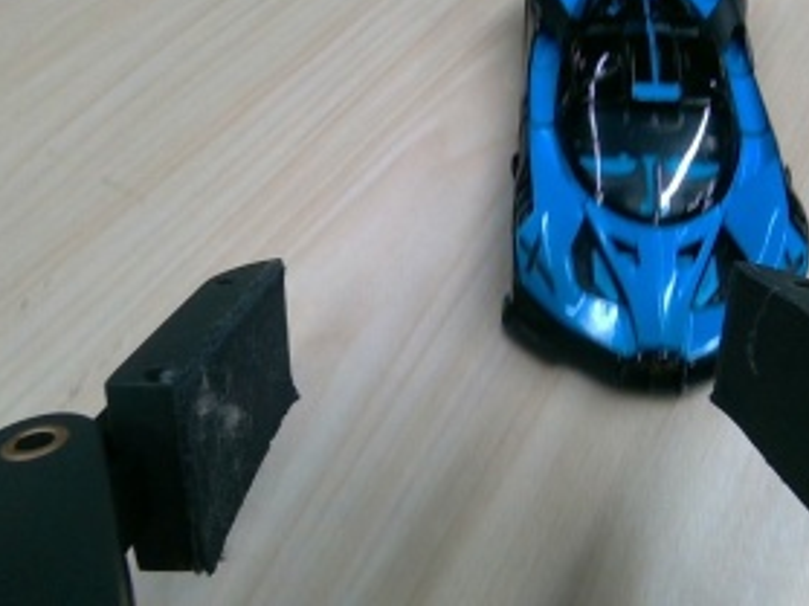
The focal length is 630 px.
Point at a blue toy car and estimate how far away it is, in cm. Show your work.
Pixel: (656, 201)
Endpoints: (521, 142), (779, 158)
Size in the image = sqrt((779 - 521)^2 + (158 - 142)^2) = 258 px
Real size: about 6.3 cm
Depth = focal length * real size / size in the image = 630 * 6.3 / 258 = 15.4 cm
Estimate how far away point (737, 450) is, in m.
0.139
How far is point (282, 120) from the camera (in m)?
0.205
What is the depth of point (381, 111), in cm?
20.5
